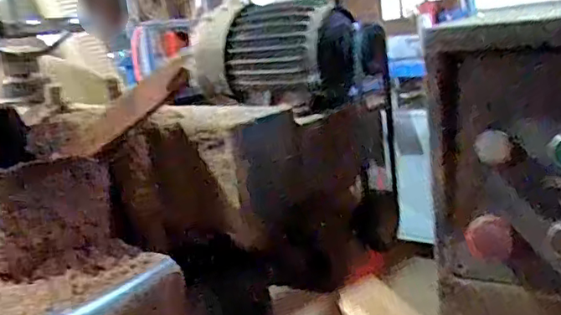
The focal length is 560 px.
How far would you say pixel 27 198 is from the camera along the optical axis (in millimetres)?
561

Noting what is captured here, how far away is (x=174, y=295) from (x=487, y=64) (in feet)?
1.187

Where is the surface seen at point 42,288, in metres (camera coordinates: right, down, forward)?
(-0.225, 0.124, 0.532)

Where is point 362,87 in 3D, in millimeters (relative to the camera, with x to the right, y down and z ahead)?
(120, -102, 823)

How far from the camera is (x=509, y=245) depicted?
17.92 inches

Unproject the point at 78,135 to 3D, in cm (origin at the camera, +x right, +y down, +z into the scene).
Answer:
(-21.9, -2.4, 61.1)

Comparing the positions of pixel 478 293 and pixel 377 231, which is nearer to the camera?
pixel 478 293

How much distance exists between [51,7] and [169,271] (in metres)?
1.398

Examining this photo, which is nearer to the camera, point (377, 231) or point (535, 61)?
point (535, 61)

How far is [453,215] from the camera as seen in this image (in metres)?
0.504

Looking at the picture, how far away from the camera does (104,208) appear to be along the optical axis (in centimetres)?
61.2

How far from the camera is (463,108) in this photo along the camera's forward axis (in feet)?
1.574

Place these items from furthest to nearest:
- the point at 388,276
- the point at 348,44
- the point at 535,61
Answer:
the point at 388,276
the point at 348,44
the point at 535,61

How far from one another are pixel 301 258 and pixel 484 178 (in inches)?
17.95

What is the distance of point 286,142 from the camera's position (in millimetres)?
812

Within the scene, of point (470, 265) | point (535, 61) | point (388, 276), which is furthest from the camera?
point (388, 276)

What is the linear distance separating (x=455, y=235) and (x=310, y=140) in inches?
13.80

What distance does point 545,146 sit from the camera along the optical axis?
0.451 meters

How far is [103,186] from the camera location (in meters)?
0.612

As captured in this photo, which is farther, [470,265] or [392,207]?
[392,207]

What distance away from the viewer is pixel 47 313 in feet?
1.628

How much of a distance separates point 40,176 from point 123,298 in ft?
0.512

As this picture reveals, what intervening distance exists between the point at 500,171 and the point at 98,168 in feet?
1.327
